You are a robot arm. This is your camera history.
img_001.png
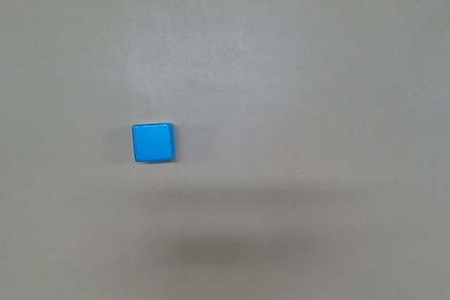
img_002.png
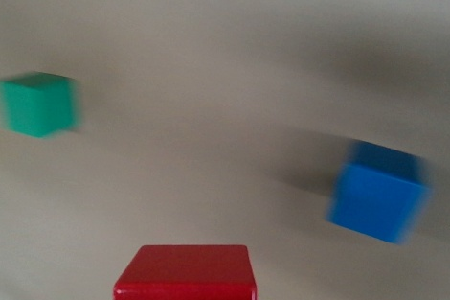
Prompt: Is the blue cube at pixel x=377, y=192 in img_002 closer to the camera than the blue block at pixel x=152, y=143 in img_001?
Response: yes

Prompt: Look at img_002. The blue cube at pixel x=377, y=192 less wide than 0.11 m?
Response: yes

